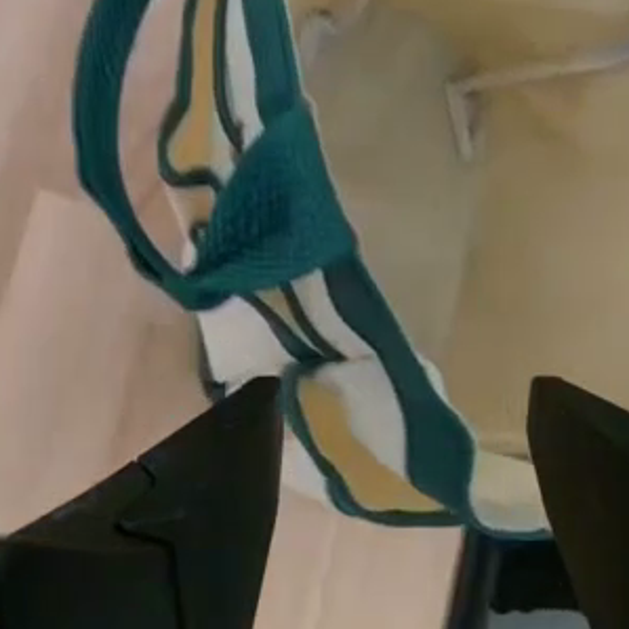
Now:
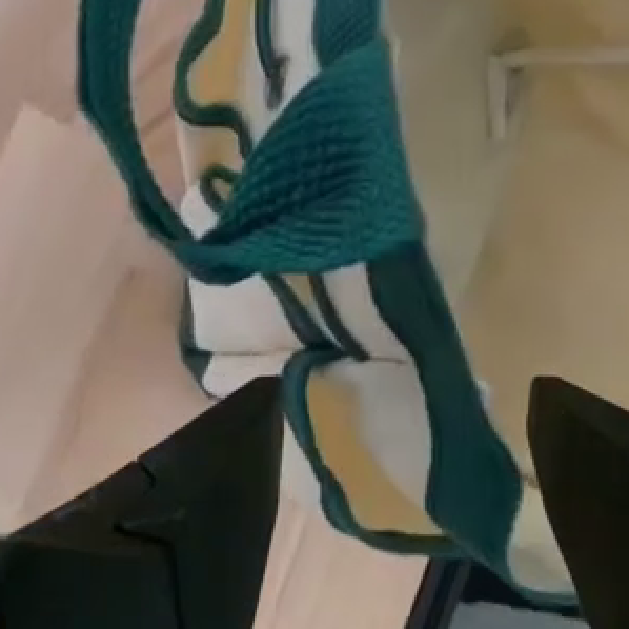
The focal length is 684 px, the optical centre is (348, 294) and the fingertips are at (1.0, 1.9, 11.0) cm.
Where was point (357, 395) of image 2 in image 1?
[342, 395]
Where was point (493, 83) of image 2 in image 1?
[453, 108]
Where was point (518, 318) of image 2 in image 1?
[506, 315]
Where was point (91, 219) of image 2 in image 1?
[108, 283]
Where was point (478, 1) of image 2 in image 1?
[429, 37]
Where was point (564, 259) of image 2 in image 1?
[541, 258]
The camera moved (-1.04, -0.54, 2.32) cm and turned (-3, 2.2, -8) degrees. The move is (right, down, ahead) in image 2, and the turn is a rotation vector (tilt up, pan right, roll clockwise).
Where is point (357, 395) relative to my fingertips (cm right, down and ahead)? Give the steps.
Match in image 1: (342, 395)
Lens distortion: small
Corrected for the turn = (342, 395) rotated by (3, -2.2, 8) degrees = (304, 355)
Shift in x = 304 - 357 = -53 px
Pixels from centre = 304 - 348 = -44 px
Depth = (focal length × move right - pixels from centre × move ahead) / shift = (684 × (-1.04) - (-44) × 2.32) / (-53) = (-711.36 - (-102.08)) / (-53) = -609.28 / (-53) = 11.5 cm
Right of the camera = (x - centre x) × depth / focal length = (357 - 348) × 11.5 / 684 = 0.2 cm
Down from the camera = (y - centre y) × depth / focal length = (395 - 294) × 11.5 / 684 = 1.7 cm
From the fingertips = (right, down, depth) - fingertips = (0.2, 1.7, 11.5) - (1.0, 1.9, 11.0) = (-0.8, -0.2, 0.5) cm
Between the fingers? maybe
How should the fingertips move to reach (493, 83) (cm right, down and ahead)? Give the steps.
Match in image 1: (453, 108)
Lens distortion: small
Corrected for the turn = (453, 108) rotated by (3, -2.2, 8) degrees = (455, 85)
Shift in x = 455 - 493 = -38 px
Pixels from centre = 455 - 348 = 107 px
Depth = (focal length × move right - pixels from centre × move ahead) / shift = (684 × (-1.04) - 107 × 2.32) / (-38) = (-711.36 - 248.24) / (-38) = -959.6 / (-38) = 25.3 cm
Right of the camera = (x - centre x) × depth / focal length = (493 - 348) × 25.3 / 684 = 5.4 cm
Down from the camera = (y - centre y) × depth / focal length = (83 - 294) × 25.3 / 684 = -7.8 cm
From the fingertips = (right, down, depth) - fingertips = (5.4, -7.8, 25.3) - (1.0, 1.9, 11.0) = (4.4, -9.7, 14.3) cm
Between the fingers? no
